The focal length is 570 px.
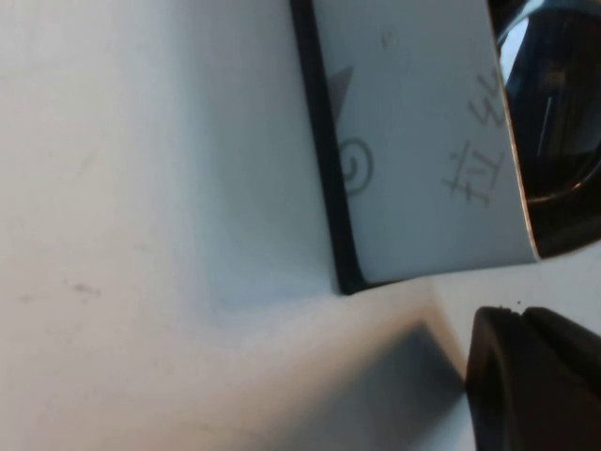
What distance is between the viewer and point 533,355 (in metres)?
0.09

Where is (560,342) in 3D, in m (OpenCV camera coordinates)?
(0.044, 0.018, 0.095)

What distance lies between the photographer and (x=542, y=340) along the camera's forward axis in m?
0.10

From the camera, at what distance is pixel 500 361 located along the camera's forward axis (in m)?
0.09

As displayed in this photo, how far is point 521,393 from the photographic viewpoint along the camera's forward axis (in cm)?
8.0

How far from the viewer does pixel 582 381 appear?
0.275 feet

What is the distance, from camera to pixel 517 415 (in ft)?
0.24

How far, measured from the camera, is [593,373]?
3.36 inches

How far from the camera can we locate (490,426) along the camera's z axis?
98mm

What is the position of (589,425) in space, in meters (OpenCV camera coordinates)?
(0.037, 0.024, 0.072)

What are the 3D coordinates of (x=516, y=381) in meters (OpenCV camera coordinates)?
(0.032, 0.022, 0.083)

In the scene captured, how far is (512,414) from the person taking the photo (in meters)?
0.07
